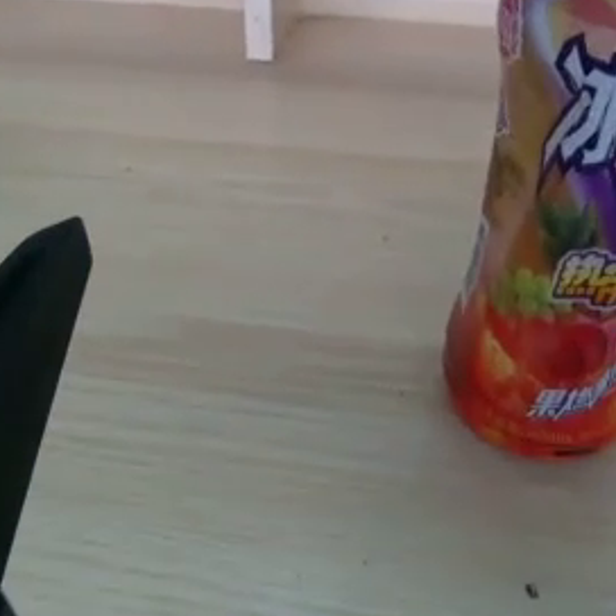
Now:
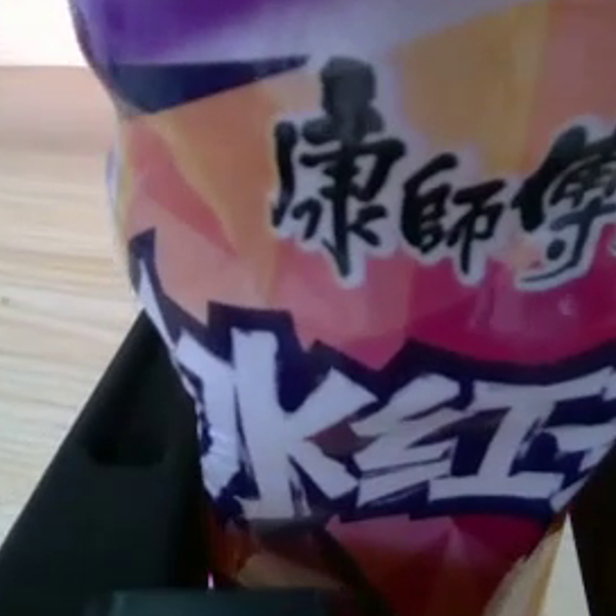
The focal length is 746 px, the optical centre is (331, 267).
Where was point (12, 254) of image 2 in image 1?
[120, 138]
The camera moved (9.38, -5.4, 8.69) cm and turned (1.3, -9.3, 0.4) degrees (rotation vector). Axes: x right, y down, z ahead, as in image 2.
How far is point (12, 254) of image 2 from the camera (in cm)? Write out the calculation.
In image 1: (120, 138)
Lens distortion: small
With the camera's turn undone = (120, 138) rotated by (-1.3, 9.3, -0.4) degrees = (246, 160)
Disparity in x = 246 - 12 = 234 px
Pixels from centre = 246 - 331 = -85 px
Depth = (focal length × move right - pixels from centre × move ahead) / disparity = (746 × 9.38 - (-85) × 8.69) / 234 = (6997.48 - (-738.65)) / 234 = 7736.13 / 234 = 33.1 cm
